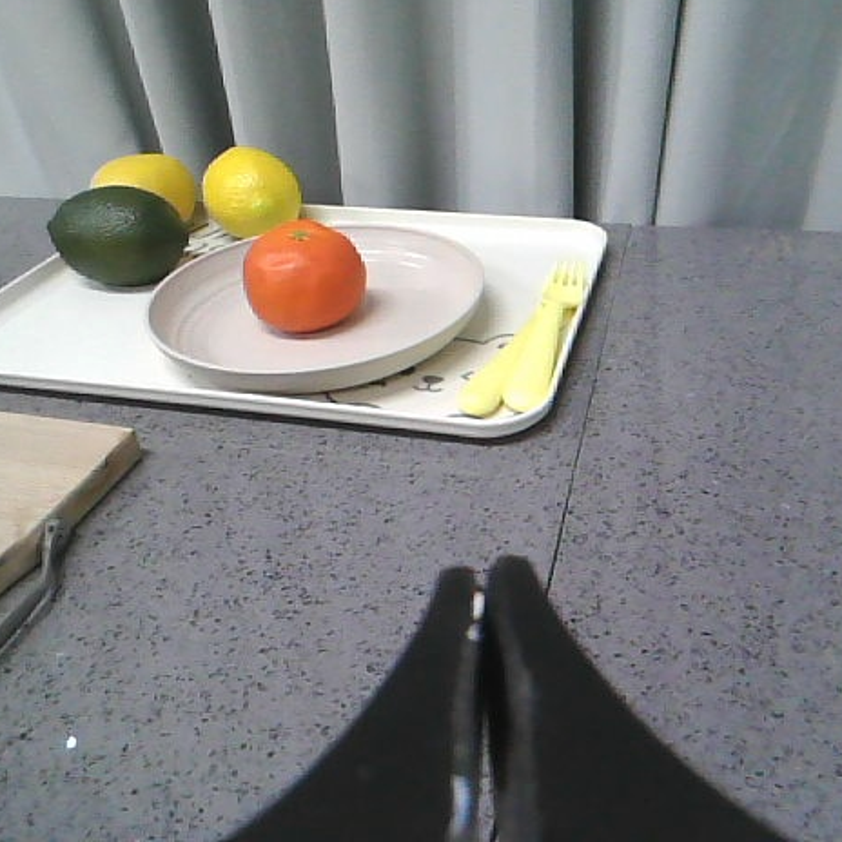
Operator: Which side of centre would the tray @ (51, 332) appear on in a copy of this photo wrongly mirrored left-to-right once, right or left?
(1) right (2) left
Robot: (1) right
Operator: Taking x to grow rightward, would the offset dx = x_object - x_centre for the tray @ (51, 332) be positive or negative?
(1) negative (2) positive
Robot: (1) negative
